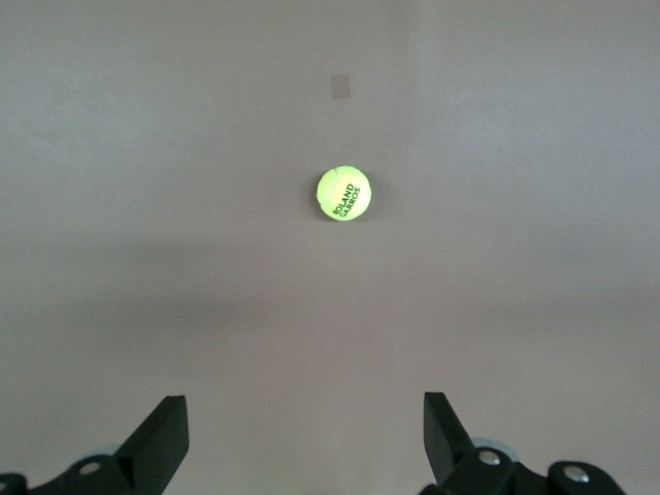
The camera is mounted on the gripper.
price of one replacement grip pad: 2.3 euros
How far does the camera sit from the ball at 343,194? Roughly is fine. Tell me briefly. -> 19 inches.
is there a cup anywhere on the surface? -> no, there's no cup in view.
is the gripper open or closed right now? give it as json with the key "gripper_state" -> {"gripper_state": "open"}
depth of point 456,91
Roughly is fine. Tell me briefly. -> Depth: 21 inches.
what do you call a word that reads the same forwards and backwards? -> a palindrome
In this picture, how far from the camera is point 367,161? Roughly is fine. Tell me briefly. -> Depth: 21 inches.
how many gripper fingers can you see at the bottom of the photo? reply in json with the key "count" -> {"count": 2}
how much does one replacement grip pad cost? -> 2.3 euros
